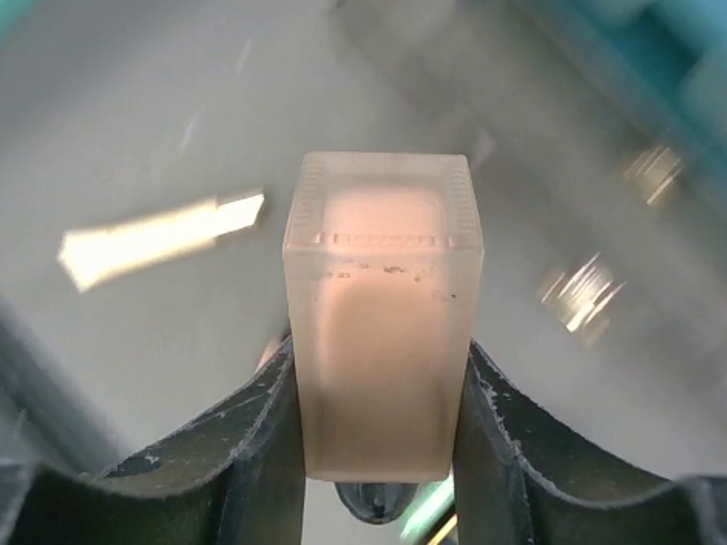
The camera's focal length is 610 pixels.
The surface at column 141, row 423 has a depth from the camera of 15.8 inches.
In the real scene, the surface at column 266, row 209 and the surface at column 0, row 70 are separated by 7.7 inches, point to point.
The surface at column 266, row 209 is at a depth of 15.5 inches.
